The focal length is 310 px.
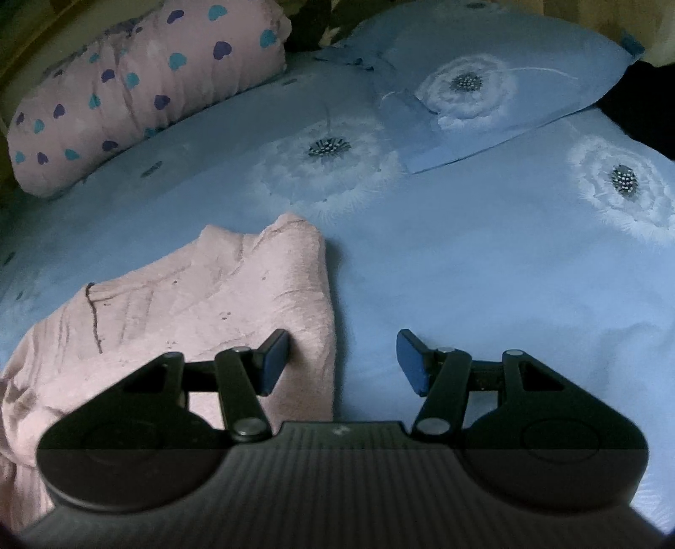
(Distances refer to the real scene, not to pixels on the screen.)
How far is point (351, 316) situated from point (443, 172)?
0.502ft

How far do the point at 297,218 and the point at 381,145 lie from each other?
16.0 cm

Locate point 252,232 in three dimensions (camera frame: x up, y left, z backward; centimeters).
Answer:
(2.4, 7.7, -26.6)

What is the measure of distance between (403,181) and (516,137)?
13.6 cm

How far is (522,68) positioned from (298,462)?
39.7 centimetres

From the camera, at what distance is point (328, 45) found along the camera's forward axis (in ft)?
2.59

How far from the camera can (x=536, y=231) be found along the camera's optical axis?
0.631 feet

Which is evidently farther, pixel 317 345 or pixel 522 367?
pixel 317 345

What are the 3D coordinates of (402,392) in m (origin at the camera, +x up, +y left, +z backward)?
(-0.068, -0.031, -0.149)

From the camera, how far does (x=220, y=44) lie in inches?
20.41

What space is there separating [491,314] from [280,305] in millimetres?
119

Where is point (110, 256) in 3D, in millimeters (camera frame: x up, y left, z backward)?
(5, 287, -312)

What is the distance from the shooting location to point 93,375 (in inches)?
7.30

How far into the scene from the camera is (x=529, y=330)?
151 mm

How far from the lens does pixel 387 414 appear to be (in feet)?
0.47

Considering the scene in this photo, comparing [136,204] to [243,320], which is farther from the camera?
[136,204]

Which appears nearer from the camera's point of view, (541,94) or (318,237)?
(318,237)

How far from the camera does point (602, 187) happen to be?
0.655 feet

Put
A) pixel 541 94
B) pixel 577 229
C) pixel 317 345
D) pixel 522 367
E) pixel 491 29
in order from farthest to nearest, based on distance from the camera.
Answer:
pixel 491 29, pixel 541 94, pixel 577 229, pixel 317 345, pixel 522 367

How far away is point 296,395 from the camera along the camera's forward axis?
5.35 inches

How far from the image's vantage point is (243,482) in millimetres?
40

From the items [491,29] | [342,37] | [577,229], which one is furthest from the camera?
[342,37]

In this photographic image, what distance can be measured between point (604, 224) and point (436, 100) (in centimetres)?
21.0
